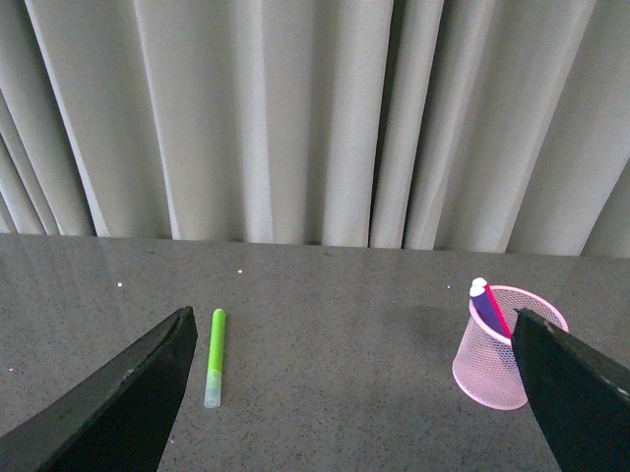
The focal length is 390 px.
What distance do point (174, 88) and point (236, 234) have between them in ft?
0.863

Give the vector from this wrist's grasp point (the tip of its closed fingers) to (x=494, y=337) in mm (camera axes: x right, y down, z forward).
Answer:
(156, 67, 257)

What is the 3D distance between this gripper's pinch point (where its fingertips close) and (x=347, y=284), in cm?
47.8

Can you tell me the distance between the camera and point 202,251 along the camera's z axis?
2.081 ft

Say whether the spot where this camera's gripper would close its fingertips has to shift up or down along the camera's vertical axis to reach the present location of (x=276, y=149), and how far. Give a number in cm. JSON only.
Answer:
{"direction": "up", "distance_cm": 15.4}

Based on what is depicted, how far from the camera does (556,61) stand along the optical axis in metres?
0.500

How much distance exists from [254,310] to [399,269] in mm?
239

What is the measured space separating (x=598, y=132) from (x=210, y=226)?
0.616 metres

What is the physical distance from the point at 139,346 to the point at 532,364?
8.8 centimetres

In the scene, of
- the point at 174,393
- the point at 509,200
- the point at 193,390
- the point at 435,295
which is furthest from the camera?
the point at 509,200

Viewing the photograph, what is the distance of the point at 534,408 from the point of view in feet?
0.300

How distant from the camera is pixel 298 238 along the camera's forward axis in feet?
2.212

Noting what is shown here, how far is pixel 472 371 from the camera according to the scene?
1.322 ft

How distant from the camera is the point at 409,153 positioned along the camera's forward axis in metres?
0.577

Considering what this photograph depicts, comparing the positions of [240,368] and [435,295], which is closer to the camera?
[240,368]

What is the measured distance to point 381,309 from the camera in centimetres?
53.2

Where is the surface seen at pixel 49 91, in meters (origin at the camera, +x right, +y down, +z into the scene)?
(-0.365, -0.206, 0.535)

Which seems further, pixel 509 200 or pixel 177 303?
pixel 509 200

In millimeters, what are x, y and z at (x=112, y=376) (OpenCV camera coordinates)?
(-37, 25, 72)

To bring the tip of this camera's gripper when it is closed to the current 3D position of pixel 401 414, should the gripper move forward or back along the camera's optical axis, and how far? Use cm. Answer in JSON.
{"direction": "forward", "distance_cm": 29.1}

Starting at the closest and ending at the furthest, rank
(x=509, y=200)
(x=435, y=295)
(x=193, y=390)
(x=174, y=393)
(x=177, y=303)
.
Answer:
(x=174, y=393)
(x=193, y=390)
(x=177, y=303)
(x=435, y=295)
(x=509, y=200)

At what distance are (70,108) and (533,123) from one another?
0.636 meters

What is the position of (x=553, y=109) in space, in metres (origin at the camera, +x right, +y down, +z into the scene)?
(0.326, -0.180, 0.531)

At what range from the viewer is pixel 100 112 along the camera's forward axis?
0.547 meters

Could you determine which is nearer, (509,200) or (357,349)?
(357,349)

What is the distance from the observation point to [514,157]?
1.926ft

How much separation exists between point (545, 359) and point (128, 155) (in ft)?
2.086
